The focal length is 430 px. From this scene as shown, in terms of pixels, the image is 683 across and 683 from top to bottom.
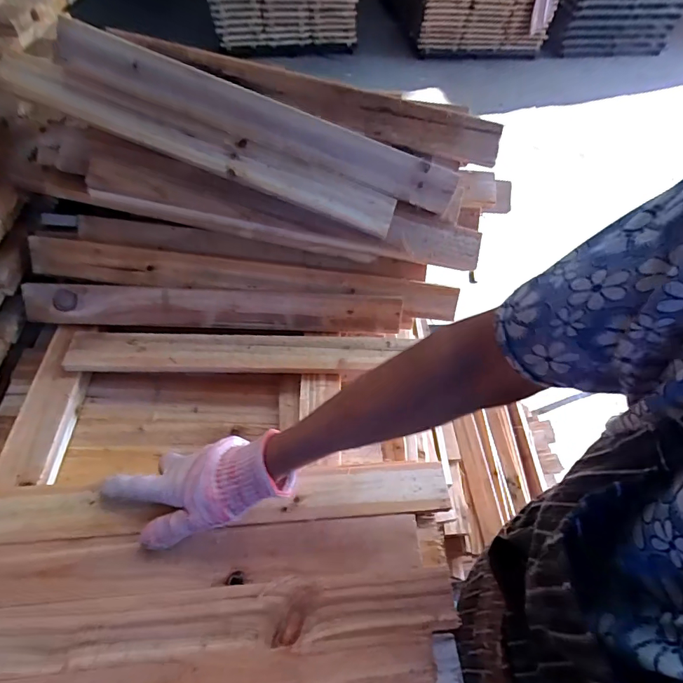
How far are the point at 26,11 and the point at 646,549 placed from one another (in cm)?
85.1

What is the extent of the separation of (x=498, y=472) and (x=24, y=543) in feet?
2.962

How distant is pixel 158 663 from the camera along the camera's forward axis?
0.365 metres

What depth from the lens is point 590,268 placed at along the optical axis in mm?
252

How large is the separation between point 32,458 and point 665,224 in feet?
1.983

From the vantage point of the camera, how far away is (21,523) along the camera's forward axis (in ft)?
1.372

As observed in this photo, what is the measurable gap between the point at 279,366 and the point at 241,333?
82 mm

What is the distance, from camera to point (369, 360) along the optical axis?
1.906ft

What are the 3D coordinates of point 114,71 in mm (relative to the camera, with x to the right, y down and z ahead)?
(-264, -314, 505)

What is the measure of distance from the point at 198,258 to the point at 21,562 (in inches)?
14.95

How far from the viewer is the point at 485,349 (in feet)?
1.139

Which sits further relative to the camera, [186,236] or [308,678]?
[186,236]

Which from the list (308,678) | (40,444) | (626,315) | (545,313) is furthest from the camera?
(40,444)

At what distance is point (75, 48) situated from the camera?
1.611ft

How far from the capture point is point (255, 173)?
0.533 meters

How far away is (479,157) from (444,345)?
1.021 ft

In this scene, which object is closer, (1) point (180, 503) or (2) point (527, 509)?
(1) point (180, 503)

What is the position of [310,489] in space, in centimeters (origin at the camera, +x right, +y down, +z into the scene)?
(-3.2, 15.6, 45.6)

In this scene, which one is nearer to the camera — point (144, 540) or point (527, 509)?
point (144, 540)

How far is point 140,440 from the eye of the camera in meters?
0.534

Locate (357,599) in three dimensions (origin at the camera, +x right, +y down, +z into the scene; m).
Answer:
(0.015, 0.241, 0.404)

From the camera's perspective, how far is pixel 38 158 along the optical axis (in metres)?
0.562

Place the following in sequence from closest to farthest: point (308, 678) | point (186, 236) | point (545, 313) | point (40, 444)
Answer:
point (545, 313) < point (308, 678) < point (40, 444) < point (186, 236)
